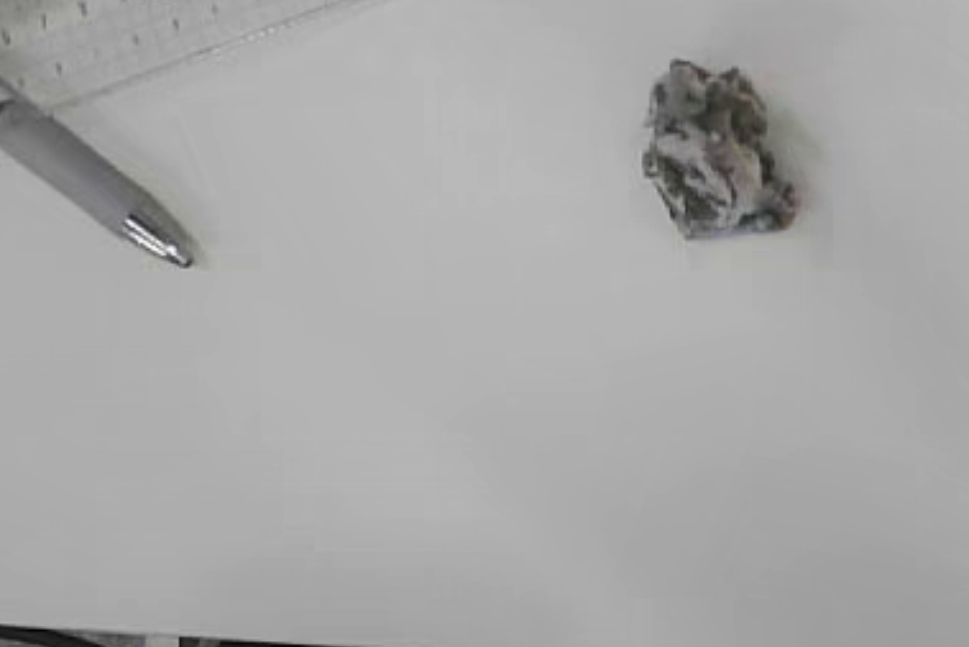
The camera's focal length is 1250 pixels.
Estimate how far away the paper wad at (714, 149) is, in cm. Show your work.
Real size: about 2.7 cm
Opposite edges: (646, 174), (769, 130)
Size in pixels = sqrt((769 - 646)^2 + (174 - 130)^2) = 131 px
Depth = focal length * real size / size in pixels = 1250 * 2.7 / 131 = 25.8 cm
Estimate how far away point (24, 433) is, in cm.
32.0
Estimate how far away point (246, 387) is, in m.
0.304
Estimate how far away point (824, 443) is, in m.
0.278
